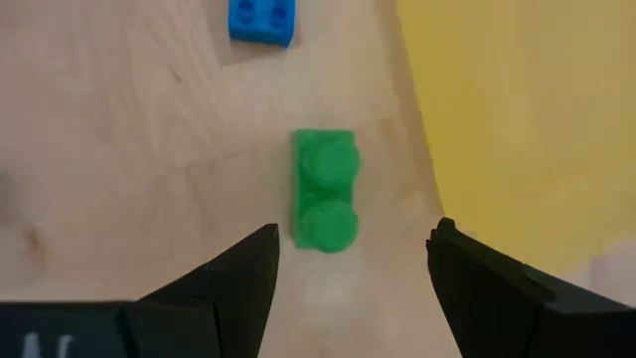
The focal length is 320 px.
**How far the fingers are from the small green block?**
Something like 5.5 centimetres.

